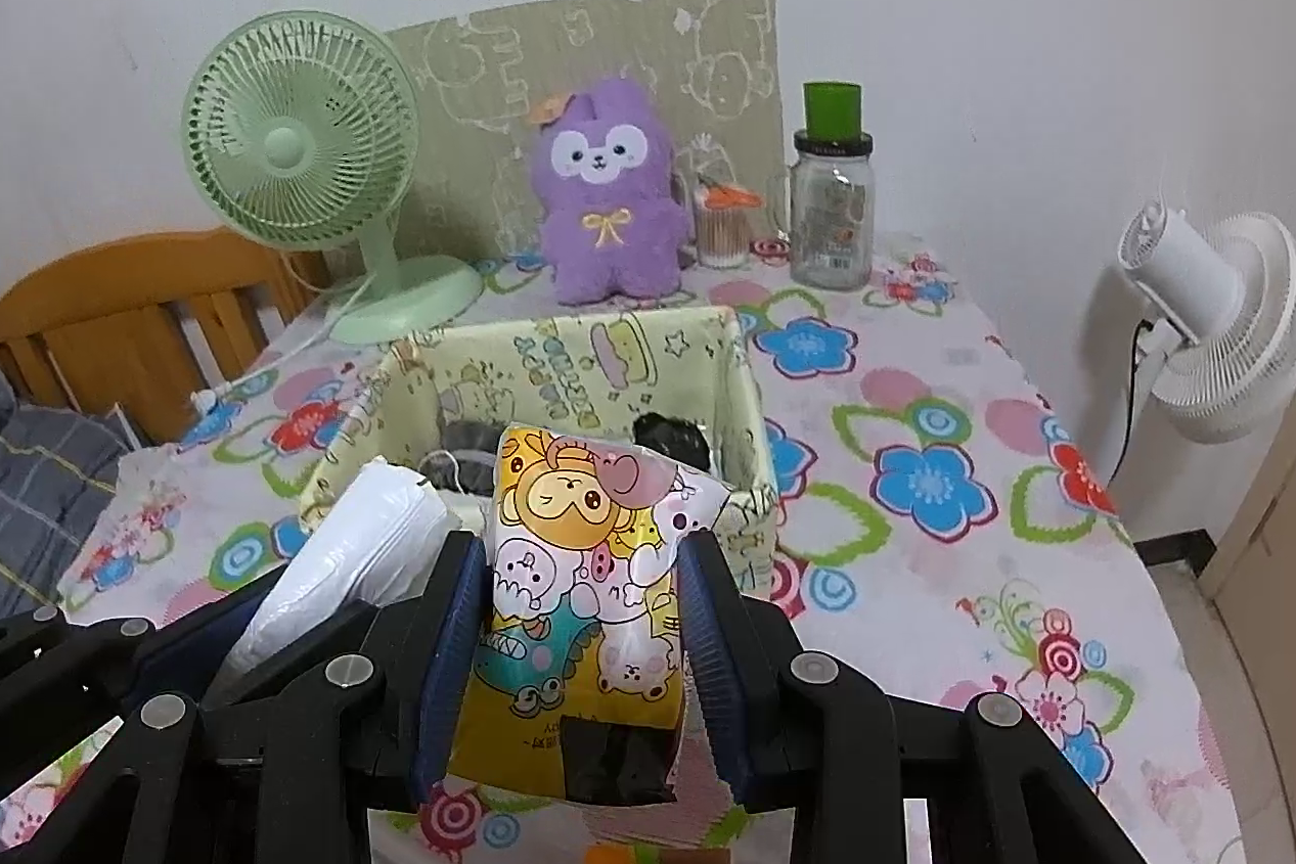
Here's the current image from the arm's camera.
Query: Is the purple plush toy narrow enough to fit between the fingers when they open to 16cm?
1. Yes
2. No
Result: 1
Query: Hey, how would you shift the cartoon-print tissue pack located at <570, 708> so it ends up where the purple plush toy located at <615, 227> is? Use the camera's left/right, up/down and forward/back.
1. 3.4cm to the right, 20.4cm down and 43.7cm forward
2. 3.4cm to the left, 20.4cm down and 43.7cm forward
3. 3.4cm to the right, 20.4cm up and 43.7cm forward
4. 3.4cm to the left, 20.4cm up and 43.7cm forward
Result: 3
